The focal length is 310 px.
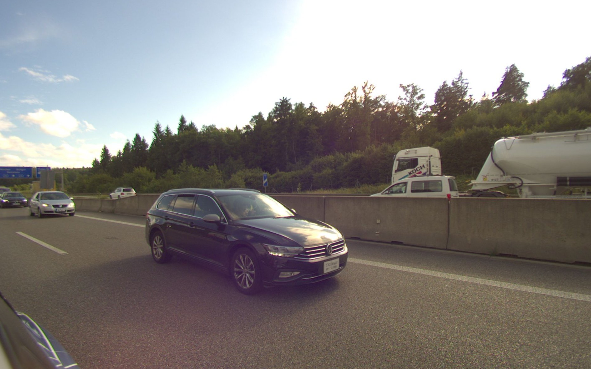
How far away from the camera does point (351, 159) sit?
43.9 meters

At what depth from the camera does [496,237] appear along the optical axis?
6540mm

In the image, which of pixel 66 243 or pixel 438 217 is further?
pixel 66 243

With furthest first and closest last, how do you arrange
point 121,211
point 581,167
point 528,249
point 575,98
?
point 575,98
point 121,211
point 581,167
point 528,249

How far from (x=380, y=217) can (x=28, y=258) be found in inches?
329

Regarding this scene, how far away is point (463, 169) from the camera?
53.6 ft

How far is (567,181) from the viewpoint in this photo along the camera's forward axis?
1391 cm

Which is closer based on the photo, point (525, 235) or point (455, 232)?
point (525, 235)

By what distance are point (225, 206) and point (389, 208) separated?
14.0 ft

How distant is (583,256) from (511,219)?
1218mm

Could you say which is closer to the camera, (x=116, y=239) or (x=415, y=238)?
(x=415, y=238)

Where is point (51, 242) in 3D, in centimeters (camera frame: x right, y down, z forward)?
(-708, 163, 896)

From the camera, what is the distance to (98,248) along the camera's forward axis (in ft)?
26.3

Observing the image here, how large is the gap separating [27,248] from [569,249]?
12.3 meters

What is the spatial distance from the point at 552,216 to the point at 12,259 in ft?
36.6

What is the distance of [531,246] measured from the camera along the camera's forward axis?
20.1ft

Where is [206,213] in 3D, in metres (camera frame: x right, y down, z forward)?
(-1.43, 0.46, 5.01)

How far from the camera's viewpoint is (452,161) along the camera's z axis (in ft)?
54.1

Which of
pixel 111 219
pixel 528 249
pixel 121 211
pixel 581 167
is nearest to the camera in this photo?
pixel 528 249

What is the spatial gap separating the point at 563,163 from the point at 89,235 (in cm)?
1923

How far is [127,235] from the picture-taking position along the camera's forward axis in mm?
10005

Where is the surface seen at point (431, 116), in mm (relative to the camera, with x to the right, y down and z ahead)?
(28503, -13735, 65297)

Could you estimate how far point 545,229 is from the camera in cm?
604
